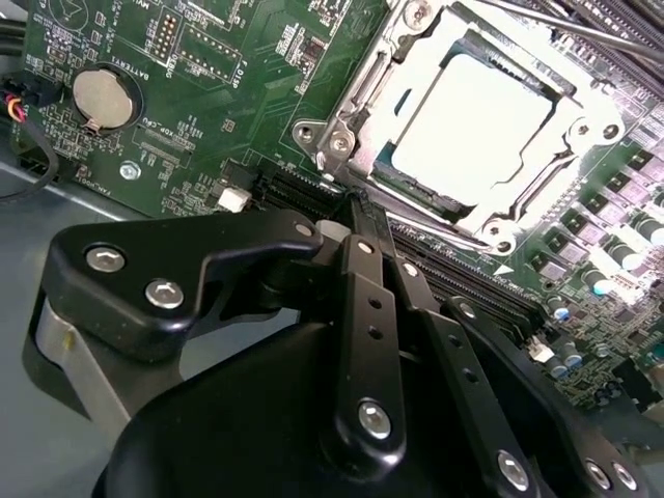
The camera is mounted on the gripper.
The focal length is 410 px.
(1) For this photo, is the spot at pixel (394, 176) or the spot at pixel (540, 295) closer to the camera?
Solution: the spot at pixel (394, 176)
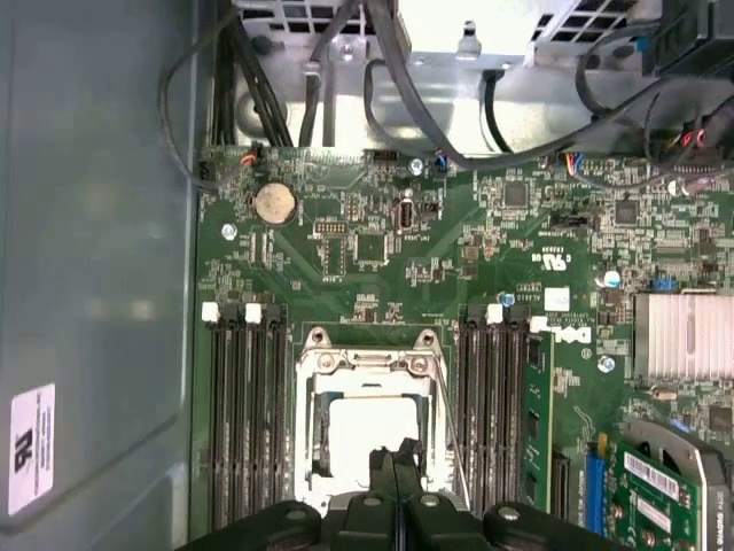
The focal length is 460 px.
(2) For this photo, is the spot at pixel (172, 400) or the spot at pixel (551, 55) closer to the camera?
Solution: the spot at pixel (172, 400)
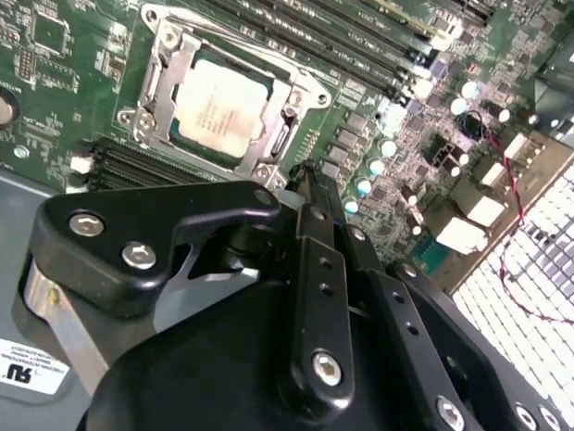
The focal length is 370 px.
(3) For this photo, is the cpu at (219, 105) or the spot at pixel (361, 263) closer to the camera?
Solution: the spot at pixel (361, 263)
